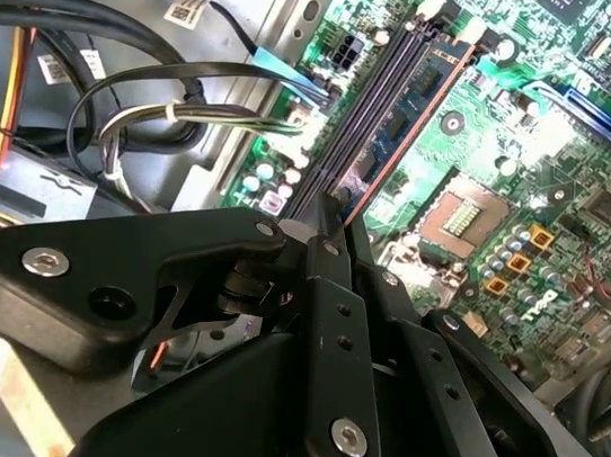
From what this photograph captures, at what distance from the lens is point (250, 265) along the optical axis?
10.6cm

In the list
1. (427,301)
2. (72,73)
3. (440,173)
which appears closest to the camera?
(72,73)

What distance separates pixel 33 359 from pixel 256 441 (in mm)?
35

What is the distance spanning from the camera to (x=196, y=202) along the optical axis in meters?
0.244

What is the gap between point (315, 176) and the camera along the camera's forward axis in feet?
0.741

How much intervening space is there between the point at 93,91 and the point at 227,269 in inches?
4.51

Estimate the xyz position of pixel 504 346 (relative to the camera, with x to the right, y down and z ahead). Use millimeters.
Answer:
(132, 78, 290)

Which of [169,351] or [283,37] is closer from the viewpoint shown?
[283,37]

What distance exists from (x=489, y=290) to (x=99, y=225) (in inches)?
9.54

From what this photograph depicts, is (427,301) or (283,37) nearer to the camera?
(283,37)

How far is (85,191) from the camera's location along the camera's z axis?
0.188 meters

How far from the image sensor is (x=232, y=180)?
0.768 ft

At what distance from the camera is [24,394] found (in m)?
0.064

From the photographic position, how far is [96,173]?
0.193m

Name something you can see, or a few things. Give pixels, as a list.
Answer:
- ram [412, 119]

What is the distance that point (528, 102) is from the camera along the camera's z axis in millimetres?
213

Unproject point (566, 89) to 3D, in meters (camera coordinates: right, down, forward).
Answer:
(0.123, -0.066, 0.207)

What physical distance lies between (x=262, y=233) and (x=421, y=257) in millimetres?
162
